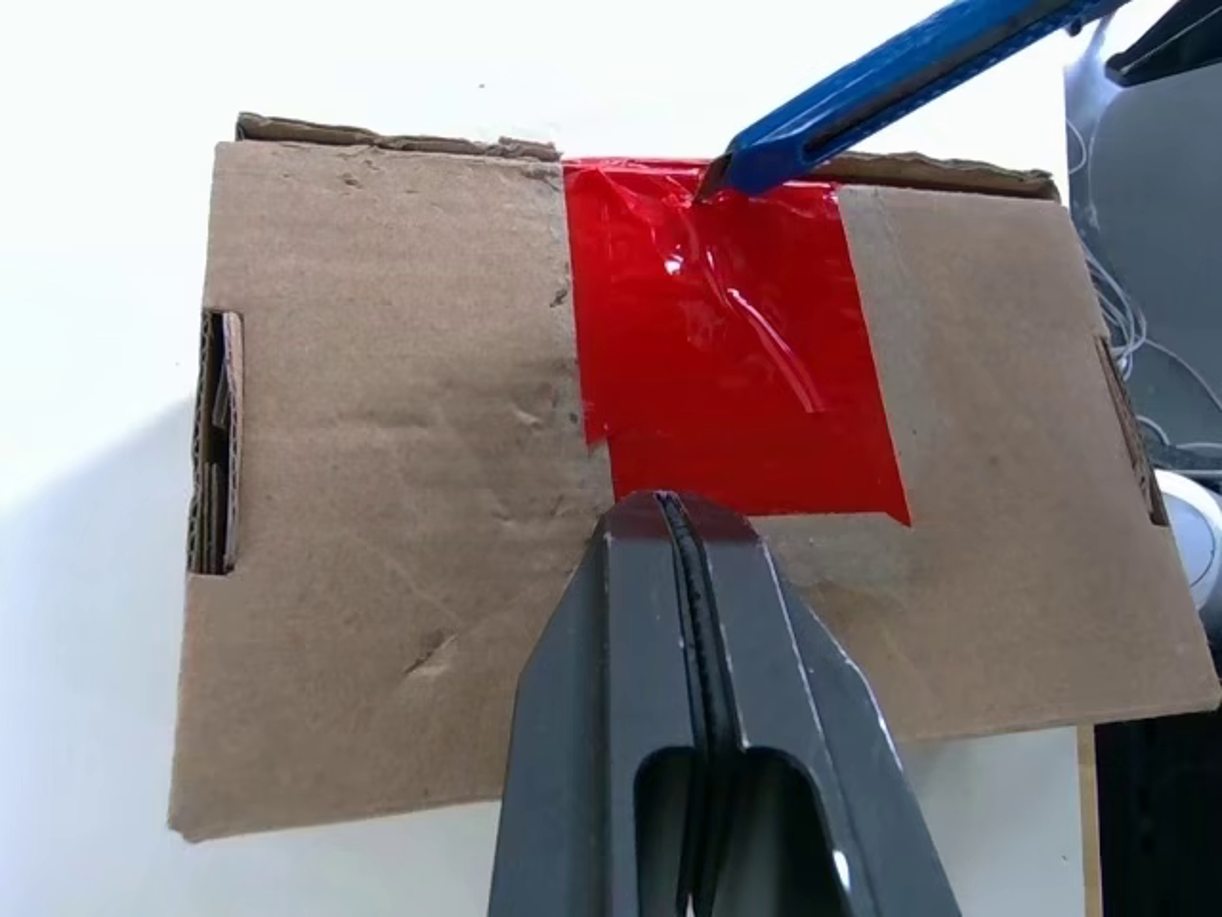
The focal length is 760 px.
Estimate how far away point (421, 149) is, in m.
0.121
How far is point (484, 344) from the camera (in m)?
0.110
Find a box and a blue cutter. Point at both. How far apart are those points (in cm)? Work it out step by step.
Box: pixel (405, 463), depth ≈ 10.0 cm
Blue cutter: pixel (969, 37), depth ≈ 10.8 cm
Difference across the image ≈ 10.1 cm
Depth difference = 10.8 - 10.0 = 0.8 cm
Straight-line distance = √(difference across the image² + depth difference²) = √(10.1² + 0.8²) = 10.1 cm
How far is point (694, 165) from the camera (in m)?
0.129
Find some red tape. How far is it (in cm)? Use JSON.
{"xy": [728, 362], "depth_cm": 11.8}
